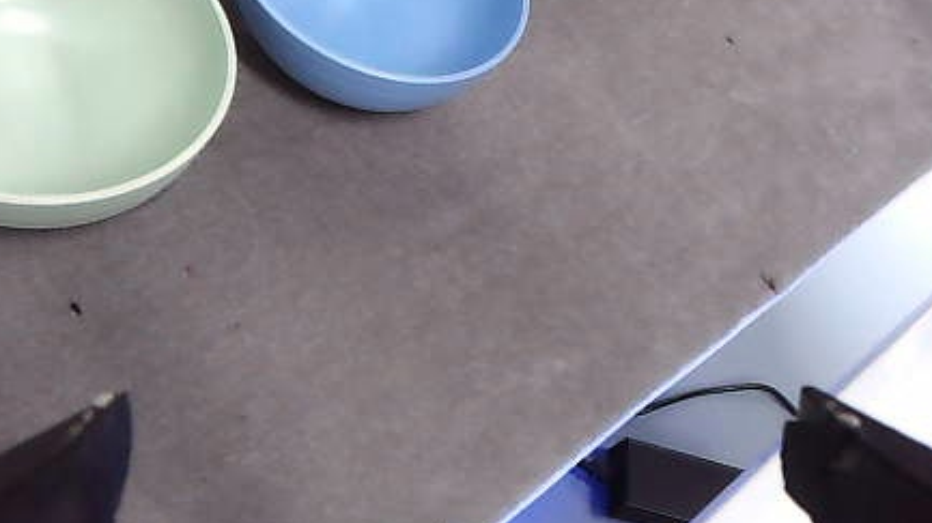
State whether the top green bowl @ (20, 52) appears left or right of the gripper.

Confirmed: left.

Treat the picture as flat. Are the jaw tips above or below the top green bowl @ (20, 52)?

In the picture, the jaw tips are below the top green bowl @ (20, 52).

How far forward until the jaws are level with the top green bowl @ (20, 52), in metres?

Around 0.275 metres forward.

